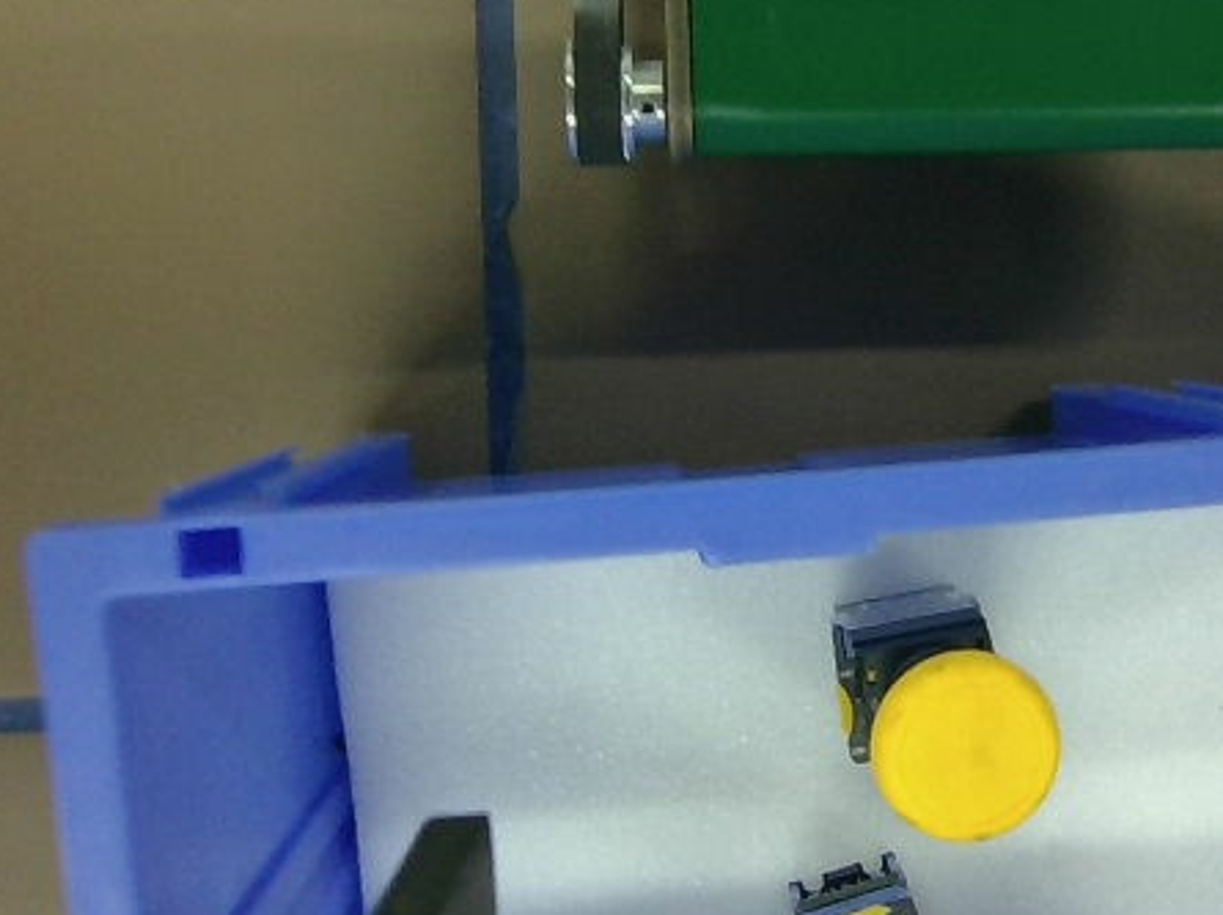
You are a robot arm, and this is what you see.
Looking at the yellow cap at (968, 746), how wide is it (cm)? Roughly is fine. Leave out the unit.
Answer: 4
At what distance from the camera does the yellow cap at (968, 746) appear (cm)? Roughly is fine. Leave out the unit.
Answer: 26
